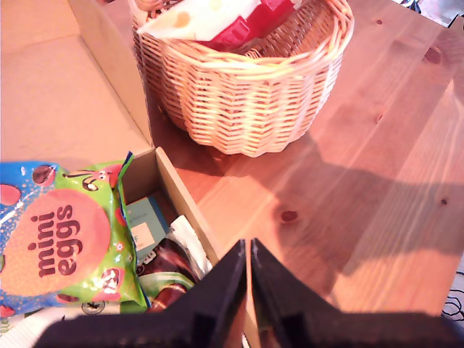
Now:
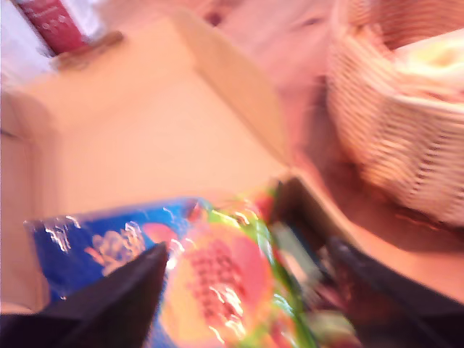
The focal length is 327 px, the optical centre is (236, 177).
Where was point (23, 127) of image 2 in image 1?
out of view
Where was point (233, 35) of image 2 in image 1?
[130, 14]
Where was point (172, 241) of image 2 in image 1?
[19, 202]
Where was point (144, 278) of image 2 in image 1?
on the gripper
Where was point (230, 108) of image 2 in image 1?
[106, 83]
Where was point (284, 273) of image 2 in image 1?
[127, 237]
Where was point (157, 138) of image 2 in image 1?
[24, 101]
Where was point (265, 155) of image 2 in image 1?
[131, 132]
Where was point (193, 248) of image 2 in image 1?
[40, 209]
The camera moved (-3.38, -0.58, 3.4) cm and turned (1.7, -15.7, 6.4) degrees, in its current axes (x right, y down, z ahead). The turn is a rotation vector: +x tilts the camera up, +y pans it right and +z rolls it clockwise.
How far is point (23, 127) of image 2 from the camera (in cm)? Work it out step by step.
Match in image 1: out of view, so can't triangulate
Depth ≈ 30.9 cm
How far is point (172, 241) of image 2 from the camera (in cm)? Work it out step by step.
Match in image 1: (19, 202)
Lens distortion: small
Corrected for the turn = (19, 202) rotated by (-1.7, 15.7, -6.4) degrees = (134, 225)
Parallax in x = 134 − 172 = -38 px
Pixels from centre = 134 − 236 = -102 px
Depth = (focal length × move right − pixels from centre × move ahead) ÷ parallax = (327 × (-3.38) − (-102) × 3.4) ÷ (-38) = (-1105.26 − (-346.8)) ÷ (-38) = -758.46 ÷ (-38) = 20.0 cm
